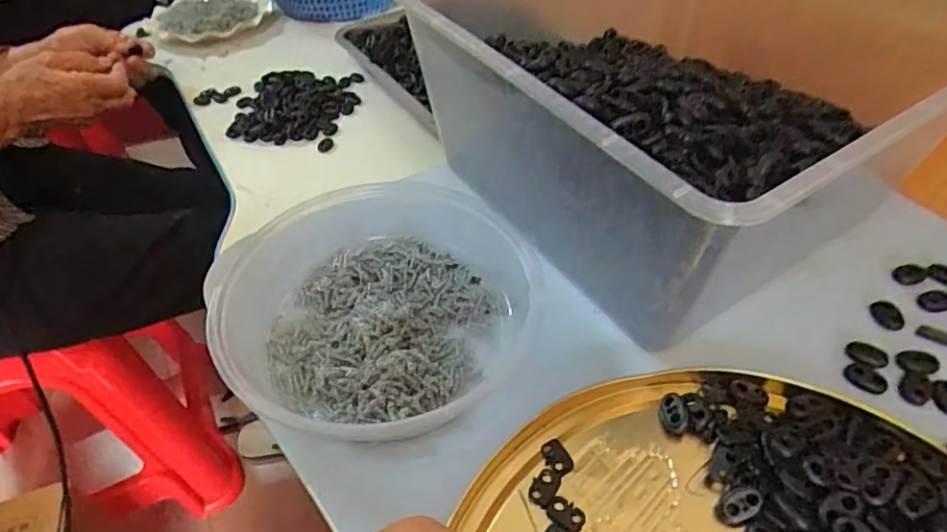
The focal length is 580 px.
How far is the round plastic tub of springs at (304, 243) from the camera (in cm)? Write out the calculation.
Edge pixels: (205, 290), (540, 290)
Physical span: about 21.6 cm
Span in the image = 540 - 205 = 335 px
Depth = focal length * physical span / span in the image = 580 * 21.6 / 335 = 37.4 cm
